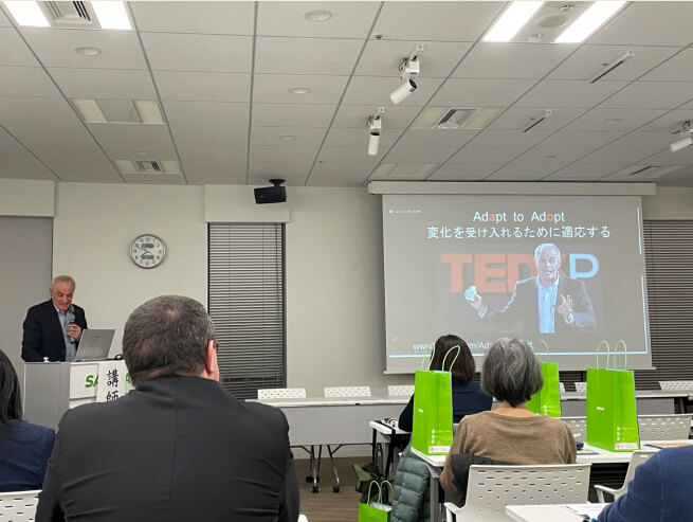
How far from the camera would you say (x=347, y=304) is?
28.2 feet

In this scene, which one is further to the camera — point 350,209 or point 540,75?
point 350,209

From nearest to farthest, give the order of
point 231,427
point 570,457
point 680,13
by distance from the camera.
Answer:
point 231,427
point 570,457
point 680,13

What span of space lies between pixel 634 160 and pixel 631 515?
6.93 m

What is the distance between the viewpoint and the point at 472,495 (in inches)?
108

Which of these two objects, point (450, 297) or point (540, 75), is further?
point (450, 297)

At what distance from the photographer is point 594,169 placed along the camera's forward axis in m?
8.02

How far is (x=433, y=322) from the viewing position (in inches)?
326

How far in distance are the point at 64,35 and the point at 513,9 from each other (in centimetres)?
269

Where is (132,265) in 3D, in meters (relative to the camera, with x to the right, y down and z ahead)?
(-2.53, 0.05, 8.24)

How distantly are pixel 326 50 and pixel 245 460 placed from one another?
3610mm

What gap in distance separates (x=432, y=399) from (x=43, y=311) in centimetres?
390

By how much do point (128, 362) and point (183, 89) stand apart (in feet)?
13.4

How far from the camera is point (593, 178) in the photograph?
27.8ft

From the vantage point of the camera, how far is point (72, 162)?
7.25 meters

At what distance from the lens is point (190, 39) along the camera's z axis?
4.34 m

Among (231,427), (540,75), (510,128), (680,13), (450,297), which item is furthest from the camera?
(450,297)

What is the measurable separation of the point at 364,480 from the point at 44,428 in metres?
2.07

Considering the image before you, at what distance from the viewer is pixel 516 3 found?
12.9 ft

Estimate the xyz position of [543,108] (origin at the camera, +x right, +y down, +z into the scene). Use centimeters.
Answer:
(164, -127, 579)

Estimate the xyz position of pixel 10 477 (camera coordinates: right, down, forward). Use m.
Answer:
(-1.10, 0.70, 2.27)

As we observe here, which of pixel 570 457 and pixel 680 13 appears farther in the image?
pixel 680 13

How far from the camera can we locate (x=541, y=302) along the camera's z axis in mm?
8461
